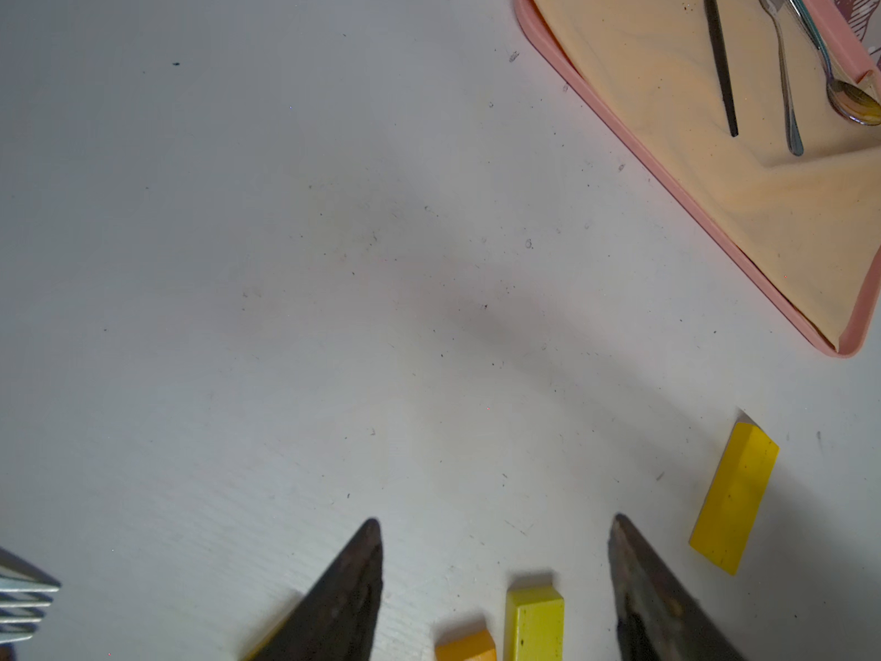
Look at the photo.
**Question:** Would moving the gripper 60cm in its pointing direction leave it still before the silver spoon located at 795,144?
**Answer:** No.

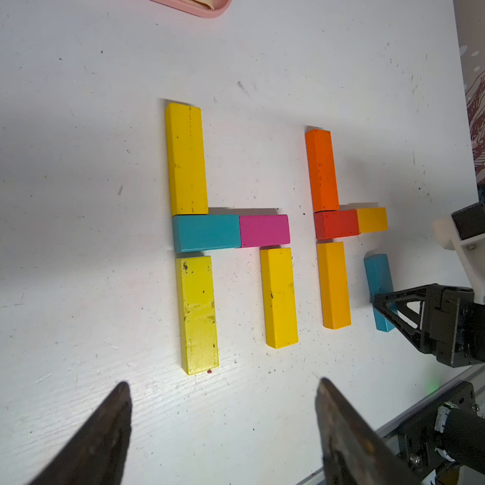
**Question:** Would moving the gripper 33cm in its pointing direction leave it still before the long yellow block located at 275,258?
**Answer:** No.

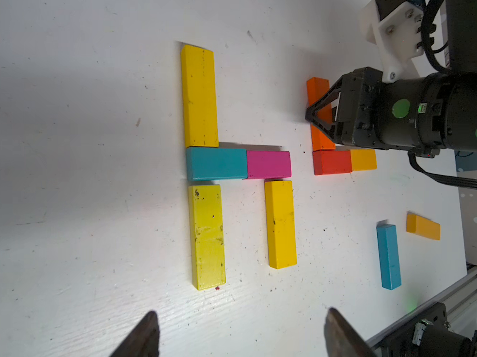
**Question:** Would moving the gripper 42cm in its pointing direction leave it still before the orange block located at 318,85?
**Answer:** No.

